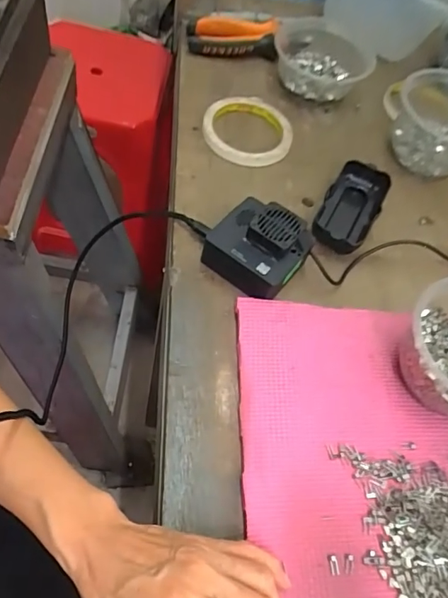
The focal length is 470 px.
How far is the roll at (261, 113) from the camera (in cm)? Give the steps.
Edges: (202, 131), (292, 131)
Actual span ≈ 10.0 cm
Span in the image = 292 - 202 = 90 px
Distance from the camera = focal length · actual span / span in the image = 470 · 10.0 / 90 = 52.2 cm
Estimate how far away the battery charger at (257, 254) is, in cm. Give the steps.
Edges: (222, 220), (296, 272)
Actual span ≈ 8.2 cm
Span in the image = √((296 - 222)² + (272 - 220)²) = 90 px
Distance from the camera = focal length · actual span / span in the image = 470 · 8.2 / 90 = 42.8 cm
